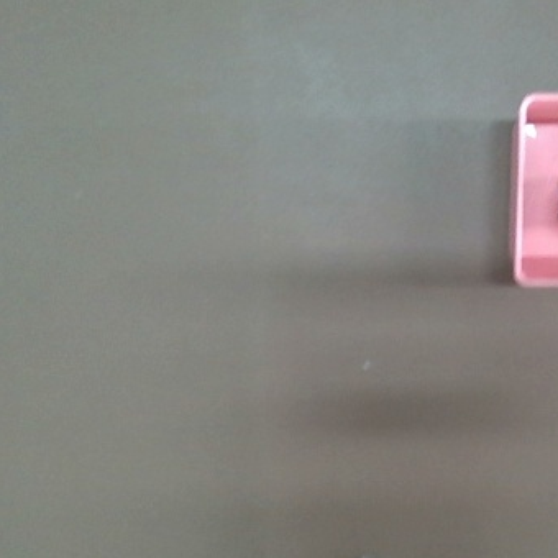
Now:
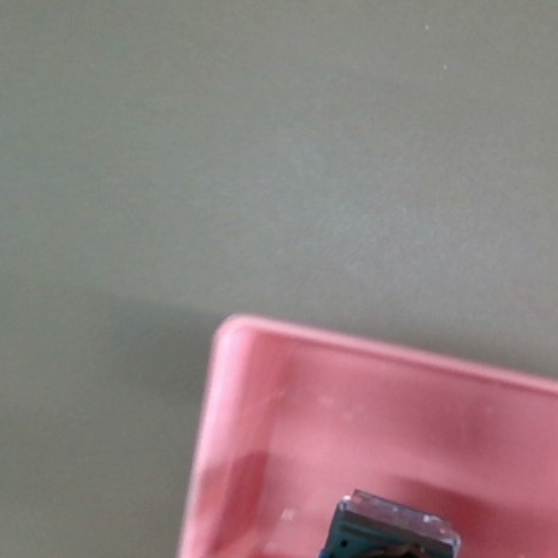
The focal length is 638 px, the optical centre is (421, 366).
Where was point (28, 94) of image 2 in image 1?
[335, 3]
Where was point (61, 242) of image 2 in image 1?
[371, 92]
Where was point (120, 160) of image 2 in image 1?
[397, 32]
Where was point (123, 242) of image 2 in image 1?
[408, 83]
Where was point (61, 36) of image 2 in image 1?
out of view
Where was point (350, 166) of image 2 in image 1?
[534, 4]
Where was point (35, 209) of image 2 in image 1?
[352, 75]
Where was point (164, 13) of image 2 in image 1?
out of view
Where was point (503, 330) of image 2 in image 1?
out of view
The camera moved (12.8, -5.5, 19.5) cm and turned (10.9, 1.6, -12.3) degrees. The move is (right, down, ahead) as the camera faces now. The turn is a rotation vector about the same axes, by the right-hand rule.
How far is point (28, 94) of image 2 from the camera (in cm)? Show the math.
Same point in image 1: (335, 3)
Lens distortion: small
With the camera's turn undone = (335, 3) rotated by (-10.9, -1.6, 12.3) degrees = (386, 138)
Disparity in x = 386 - 28 = 358 px
Pixels from centre = 386 - 421 = -35 px
Depth = (focal length × move right - pixels from centre × move ahead) / disparity = (638 × 12.8 - (-35) × 19.5) / 358 = (8166.4 - (-682.5)) / 358 = 8848.9 / 358 = 24.7 cm
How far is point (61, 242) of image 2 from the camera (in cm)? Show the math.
Same point in image 1: (371, 92)
Lens distortion: small
With the camera's turn undone = (371, 92) rotated by (-10.9, -1.6, 12.3) degrees = (400, 219)
Disparity in x = 400 - 61 = 339 px
Pixels from centre = 400 - 421 = -21 px
Depth = (focal length × move right - pixels from centre × move ahead) / disparity = (638 × 12.8 - (-21) × 19.5) / 339 = (8166.4 - (-409.5)) / 339 = 8575.9 / 339 = 25.3 cm
